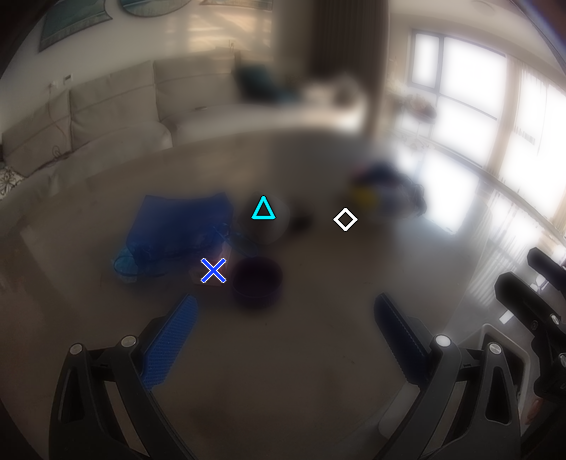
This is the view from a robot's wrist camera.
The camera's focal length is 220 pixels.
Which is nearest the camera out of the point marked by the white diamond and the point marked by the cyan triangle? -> point marked by the cyan triangle
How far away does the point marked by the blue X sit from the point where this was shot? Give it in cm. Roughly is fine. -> 18
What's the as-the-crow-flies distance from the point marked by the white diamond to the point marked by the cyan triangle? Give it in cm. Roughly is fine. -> 12
